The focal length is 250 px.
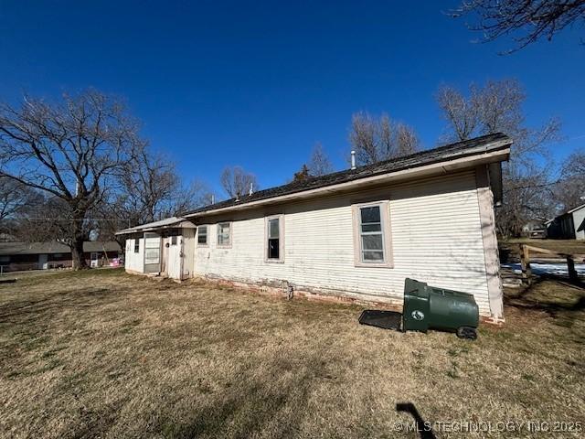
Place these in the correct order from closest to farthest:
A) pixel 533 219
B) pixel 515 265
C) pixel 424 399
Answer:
pixel 424 399, pixel 515 265, pixel 533 219

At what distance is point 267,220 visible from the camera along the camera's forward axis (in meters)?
9.23

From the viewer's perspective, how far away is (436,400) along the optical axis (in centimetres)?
281

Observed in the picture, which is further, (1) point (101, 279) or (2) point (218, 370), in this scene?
(1) point (101, 279)

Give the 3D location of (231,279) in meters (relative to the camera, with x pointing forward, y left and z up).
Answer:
(10.36, 2.52, -2.48)

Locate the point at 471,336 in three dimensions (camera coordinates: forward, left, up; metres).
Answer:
(4.34, -3.11, -2.03)

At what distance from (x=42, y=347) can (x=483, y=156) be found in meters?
8.75

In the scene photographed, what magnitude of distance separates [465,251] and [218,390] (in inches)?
208

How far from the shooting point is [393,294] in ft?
20.2

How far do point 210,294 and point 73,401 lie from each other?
6234mm

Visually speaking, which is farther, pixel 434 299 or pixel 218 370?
pixel 434 299

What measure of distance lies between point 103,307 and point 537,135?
26241 mm

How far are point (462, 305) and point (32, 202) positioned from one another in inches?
1649

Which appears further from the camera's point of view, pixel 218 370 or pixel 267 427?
pixel 218 370

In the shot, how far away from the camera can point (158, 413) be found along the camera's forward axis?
2.66 m

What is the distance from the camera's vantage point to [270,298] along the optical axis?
26.9 feet

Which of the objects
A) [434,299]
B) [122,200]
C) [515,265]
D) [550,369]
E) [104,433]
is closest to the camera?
[104,433]

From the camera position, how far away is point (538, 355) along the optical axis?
372 centimetres

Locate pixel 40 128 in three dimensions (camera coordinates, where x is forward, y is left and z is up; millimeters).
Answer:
(19031, 19182, 6928)

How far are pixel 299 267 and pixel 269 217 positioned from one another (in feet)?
7.32

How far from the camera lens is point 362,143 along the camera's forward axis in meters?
23.1

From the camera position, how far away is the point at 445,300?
4.53 meters

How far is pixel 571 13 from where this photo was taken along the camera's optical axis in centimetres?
390
